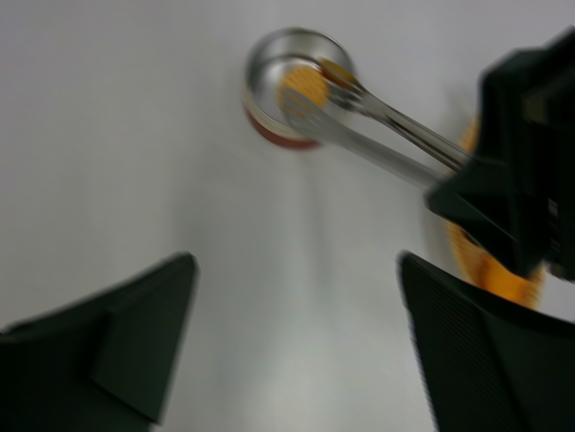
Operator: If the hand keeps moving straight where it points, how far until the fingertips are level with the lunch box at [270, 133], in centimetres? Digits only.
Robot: 21
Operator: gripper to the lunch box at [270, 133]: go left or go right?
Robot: left
